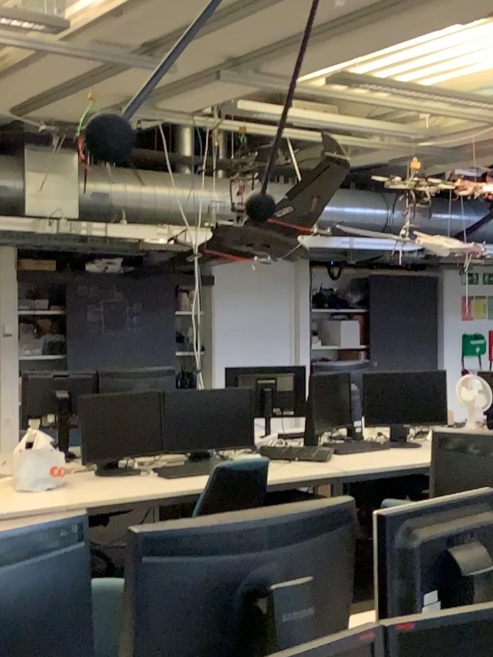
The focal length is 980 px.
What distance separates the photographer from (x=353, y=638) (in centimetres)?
134

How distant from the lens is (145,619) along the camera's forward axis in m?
1.69

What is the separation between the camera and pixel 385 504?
6.74ft

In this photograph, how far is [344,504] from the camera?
6.66 ft

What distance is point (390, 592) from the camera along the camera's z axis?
202cm
